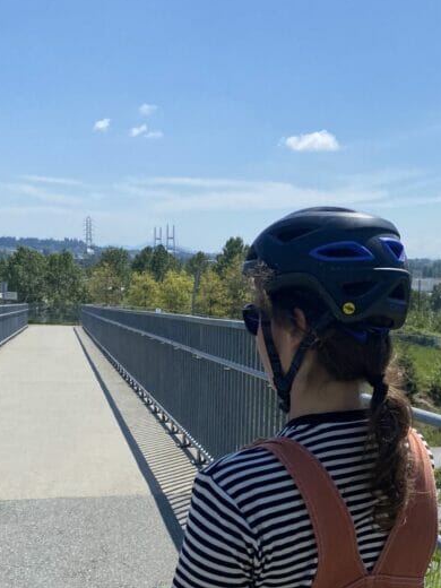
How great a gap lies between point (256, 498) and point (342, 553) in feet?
0.56

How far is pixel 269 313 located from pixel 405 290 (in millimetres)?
252

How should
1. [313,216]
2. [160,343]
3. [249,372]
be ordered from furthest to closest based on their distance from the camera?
[160,343] > [249,372] > [313,216]

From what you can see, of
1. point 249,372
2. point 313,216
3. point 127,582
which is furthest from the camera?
point 249,372

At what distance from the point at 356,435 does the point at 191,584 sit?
36 centimetres

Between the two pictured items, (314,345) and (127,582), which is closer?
(314,345)

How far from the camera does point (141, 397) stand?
15067 millimetres

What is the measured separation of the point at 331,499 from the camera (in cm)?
138

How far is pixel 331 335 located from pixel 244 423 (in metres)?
5.51

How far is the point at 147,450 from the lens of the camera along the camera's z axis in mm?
9856

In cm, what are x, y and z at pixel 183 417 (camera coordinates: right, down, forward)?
(-41, 138, 992)

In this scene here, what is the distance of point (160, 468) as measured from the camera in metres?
8.81

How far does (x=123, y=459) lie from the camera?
933cm

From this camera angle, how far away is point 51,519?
6885 millimetres

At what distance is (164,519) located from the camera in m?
6.87

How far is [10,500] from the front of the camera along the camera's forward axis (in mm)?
7487

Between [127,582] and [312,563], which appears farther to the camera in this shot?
[127,582]

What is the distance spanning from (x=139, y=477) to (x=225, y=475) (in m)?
7.23

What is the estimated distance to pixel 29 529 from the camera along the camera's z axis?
21.6ft

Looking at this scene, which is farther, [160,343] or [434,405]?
[434,405]

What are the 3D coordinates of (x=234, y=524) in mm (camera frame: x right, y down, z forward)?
(21, 355, 1352)

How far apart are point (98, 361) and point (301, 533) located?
22.7 metres

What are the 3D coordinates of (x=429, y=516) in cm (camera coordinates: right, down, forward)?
(38, 40, 156)
